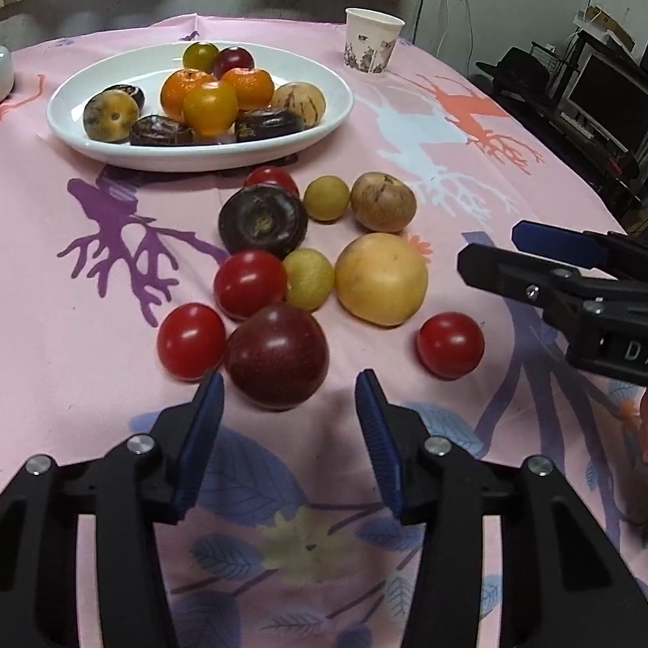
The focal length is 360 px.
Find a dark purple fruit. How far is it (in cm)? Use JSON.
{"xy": [263, 219], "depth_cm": 16.7}
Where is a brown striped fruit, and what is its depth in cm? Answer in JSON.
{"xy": [383, 202], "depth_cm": 18.8}
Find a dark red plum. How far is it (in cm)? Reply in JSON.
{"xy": [276, 355], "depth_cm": 11.9}
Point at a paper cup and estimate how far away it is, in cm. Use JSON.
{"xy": [372, 40], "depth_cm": 33.4}
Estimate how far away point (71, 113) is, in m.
0.227
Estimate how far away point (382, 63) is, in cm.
36.3
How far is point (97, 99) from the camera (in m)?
0.193
